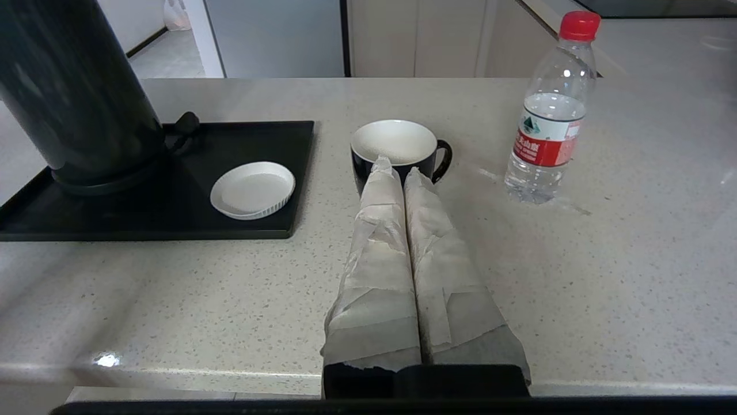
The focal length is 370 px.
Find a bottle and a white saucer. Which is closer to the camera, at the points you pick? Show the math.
Bottle: at (564, 78), depth: about 35.8 cm
White saucer: at (251, 191), depth: about 47.0 cm
Comparison: 35.8 < 47.0
Closer to the camera: bottle
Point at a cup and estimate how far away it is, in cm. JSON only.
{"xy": [398, 139], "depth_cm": 44.3}
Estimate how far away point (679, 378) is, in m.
0.299
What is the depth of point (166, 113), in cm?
62.5
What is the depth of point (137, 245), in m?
0.411
